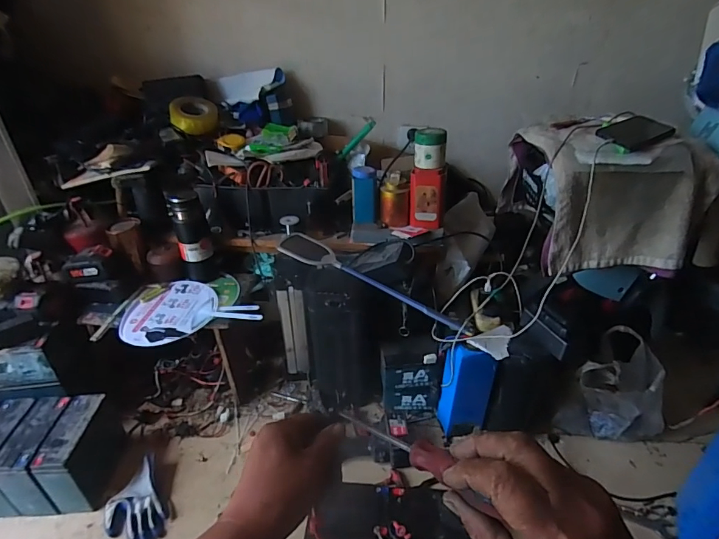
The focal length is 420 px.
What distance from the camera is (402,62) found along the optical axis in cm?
117.5

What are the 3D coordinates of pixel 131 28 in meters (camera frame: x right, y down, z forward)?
(-0.622, -0.659, 1.159)

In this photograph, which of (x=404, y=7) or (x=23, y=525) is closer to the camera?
(x=23, y=525)

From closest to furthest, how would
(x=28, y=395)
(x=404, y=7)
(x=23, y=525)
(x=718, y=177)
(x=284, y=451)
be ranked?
(x=284, y=451) < (x=718, y=177) < (x=23, y=525) < (x=28, y=395) < (x=404, y=7)

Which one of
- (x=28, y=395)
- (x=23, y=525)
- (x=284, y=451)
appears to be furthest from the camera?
(x=28, y=395)

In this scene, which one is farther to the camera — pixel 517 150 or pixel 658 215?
pixel 517 150

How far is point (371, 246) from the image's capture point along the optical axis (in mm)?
1044

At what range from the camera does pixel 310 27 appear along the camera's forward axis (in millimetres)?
1143

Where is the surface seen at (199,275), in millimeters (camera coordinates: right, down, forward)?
(-420, 15, 1113)

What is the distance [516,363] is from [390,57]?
2.829 feet

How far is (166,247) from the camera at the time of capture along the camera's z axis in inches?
44.27

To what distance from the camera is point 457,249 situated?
111.1cm

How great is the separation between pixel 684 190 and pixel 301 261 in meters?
0.77

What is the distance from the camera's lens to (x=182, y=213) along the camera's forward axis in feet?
3.38

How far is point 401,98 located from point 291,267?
1.966 feet

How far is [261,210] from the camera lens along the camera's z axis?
44.91 inches

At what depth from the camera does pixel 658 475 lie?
0.96 m

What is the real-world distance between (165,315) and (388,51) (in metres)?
0.90

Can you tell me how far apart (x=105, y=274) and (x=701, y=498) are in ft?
4.47

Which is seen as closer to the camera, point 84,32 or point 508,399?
point 508,399

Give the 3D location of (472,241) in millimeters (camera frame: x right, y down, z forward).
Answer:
(307, -77, 1153)

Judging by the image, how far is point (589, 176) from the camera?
2.522 ft

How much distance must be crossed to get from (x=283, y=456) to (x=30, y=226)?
108.5 centimetres
